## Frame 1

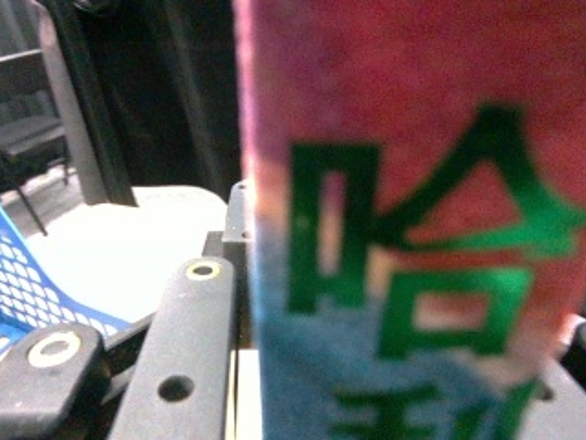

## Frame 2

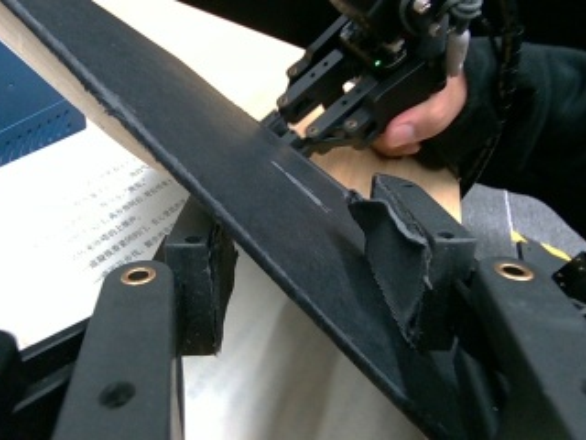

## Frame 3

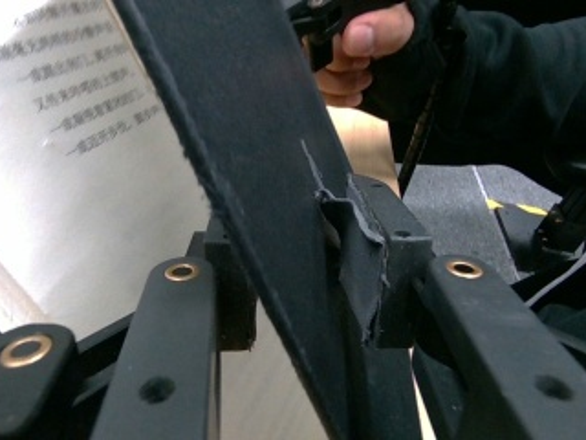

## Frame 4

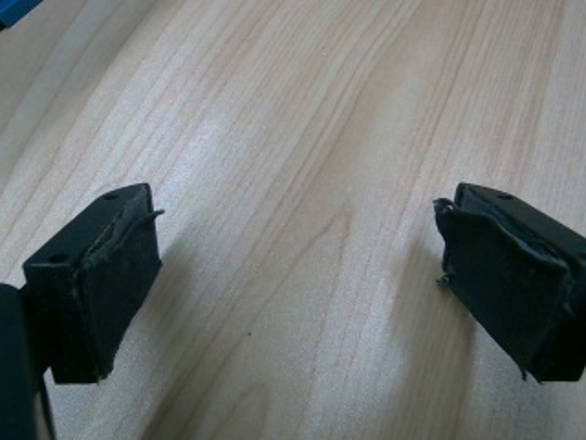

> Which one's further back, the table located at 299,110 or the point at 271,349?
The table located at 299,110.
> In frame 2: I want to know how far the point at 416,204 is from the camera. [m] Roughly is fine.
0.1 meters.
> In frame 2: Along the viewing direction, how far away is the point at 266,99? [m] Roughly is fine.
0.3 meters.
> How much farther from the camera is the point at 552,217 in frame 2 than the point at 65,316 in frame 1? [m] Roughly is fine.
1.3 meters.
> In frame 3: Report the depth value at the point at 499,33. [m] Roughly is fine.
0.3 meters.
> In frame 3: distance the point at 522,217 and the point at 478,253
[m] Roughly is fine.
0.3 meters.
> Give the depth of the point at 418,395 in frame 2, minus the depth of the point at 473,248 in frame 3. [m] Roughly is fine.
-1.2 meters.
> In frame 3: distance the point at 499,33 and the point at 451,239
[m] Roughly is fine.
1.1 meters.
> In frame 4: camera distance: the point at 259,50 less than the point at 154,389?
No.
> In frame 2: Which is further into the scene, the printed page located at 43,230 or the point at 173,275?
The printed page located at 43,230.
